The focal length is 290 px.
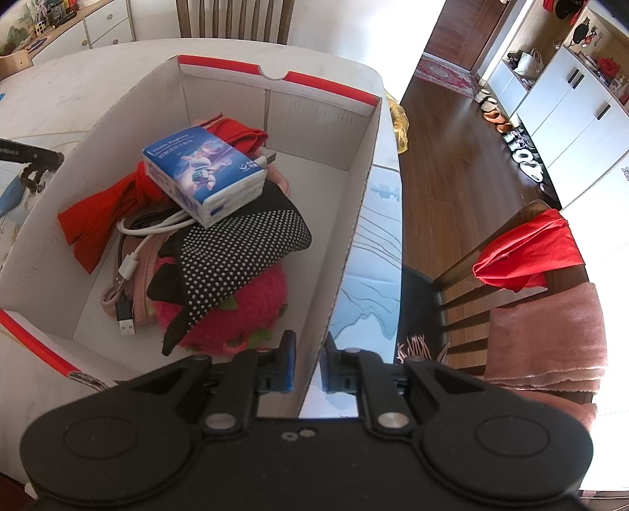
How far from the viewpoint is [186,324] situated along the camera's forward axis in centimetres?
14.0

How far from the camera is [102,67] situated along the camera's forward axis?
36.2 centimetres

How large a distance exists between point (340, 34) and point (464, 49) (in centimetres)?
210.4

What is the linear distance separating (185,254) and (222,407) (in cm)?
11.2

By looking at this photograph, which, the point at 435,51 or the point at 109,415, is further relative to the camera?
the point at 435,51

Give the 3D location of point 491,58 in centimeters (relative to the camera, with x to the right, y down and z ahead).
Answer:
(173.3, -201.2, 181.6)

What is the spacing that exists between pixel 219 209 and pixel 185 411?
0.134 meters

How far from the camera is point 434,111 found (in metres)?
1.687

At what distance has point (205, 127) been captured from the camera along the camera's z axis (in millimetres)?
216

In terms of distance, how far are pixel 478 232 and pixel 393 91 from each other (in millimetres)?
809

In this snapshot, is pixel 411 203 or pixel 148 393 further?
pixel 411 203

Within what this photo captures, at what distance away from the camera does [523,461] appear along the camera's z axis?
0.115ft

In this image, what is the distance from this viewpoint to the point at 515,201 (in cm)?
148.3

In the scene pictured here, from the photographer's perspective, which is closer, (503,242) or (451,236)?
(503,242)

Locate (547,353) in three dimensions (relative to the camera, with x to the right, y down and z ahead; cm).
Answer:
(35.4, 12.5, 31.3)

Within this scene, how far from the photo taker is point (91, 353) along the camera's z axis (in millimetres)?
187

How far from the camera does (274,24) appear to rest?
2.645 feet
